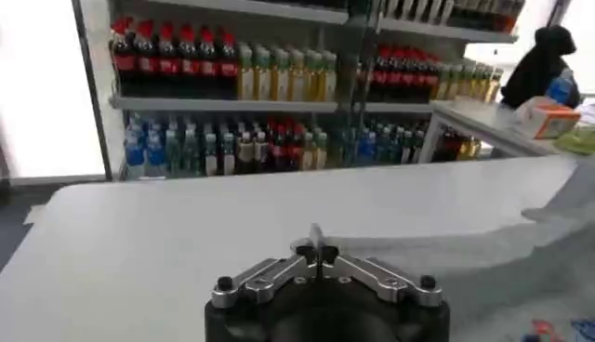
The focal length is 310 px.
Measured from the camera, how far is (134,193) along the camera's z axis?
0.456 m

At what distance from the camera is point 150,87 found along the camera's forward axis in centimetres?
112.9

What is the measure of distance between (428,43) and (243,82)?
45.30 inches

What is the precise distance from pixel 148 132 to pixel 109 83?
0.226m

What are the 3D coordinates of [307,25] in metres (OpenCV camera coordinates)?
(0.044, -0.739, 1.512)

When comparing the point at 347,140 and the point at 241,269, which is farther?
the point at 347,140

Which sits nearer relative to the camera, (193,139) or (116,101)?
(116,101)

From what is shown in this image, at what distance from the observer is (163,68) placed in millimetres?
1088

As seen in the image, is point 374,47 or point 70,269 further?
point 374,47

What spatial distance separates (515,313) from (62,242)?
51.4cm

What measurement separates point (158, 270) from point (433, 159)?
1656 millimetres

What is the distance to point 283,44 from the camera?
4.902 feet

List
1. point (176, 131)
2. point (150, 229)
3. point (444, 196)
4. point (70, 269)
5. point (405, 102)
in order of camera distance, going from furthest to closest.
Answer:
point (405, 102) → point (176, 131) → point (444, 196) → point (150, 229) → point (70, 269)

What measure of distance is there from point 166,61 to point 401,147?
3.794 ft

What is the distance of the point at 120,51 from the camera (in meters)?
1.037

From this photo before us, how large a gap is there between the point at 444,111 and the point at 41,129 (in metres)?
1.956

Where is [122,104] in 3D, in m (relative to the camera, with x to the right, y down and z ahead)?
(-0.626, -0.251, 1.084)

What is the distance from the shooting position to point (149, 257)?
0.347 m

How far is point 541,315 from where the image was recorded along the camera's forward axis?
13.05 inches

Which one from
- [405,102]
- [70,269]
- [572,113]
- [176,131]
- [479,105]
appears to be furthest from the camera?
[405,102]

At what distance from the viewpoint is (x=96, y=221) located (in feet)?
1.287

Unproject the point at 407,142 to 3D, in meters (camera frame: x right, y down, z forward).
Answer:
(0.567, -0.168, 1.590)

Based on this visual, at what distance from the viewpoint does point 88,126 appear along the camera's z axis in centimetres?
162.2
